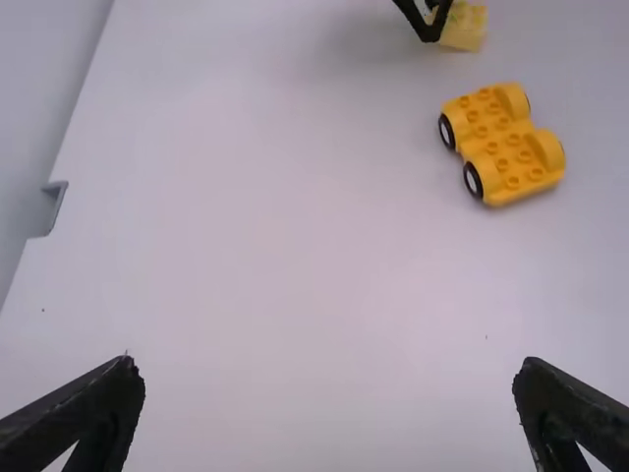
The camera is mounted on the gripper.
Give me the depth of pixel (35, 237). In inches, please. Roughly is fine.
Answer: about 16 inches
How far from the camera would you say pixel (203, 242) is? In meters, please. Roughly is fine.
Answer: about 0.33 meters
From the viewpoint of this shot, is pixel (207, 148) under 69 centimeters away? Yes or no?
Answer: yes
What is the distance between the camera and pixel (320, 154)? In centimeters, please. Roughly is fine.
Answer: about 34 centimeters
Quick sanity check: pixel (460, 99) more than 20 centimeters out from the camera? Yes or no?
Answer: yes
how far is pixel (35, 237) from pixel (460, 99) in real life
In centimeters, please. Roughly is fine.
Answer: about 43 centimeters
